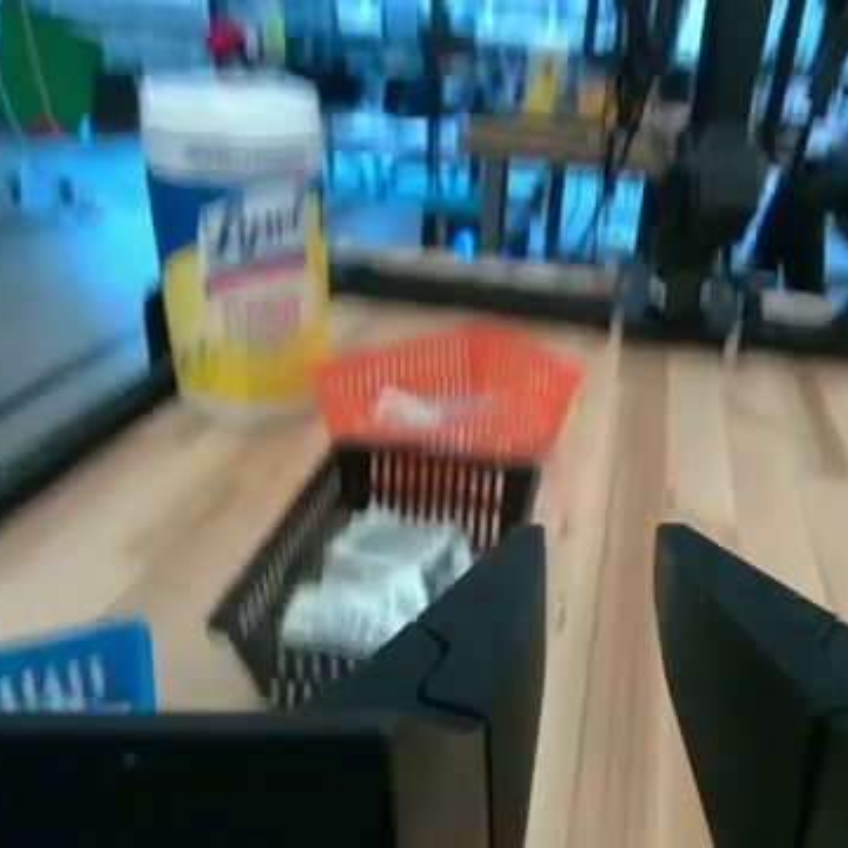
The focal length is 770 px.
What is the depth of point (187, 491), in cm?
46.3
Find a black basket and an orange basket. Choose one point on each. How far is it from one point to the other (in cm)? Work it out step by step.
Black basket: at (474, 493), depth ≈ 42.2 cm
Orange basket: at (491, 415), depth ≈ 47.5 cm
Offset in the image plane ≈ 4.4 cm
Depth offset = 47.5 - 42.2 = 5.3 cm
Total distance = √(offset in the image plane² + depth offset²) = √(4.4² + 5.3²) = 6.9 cm
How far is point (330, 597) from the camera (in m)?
0.353
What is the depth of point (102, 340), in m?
2.738
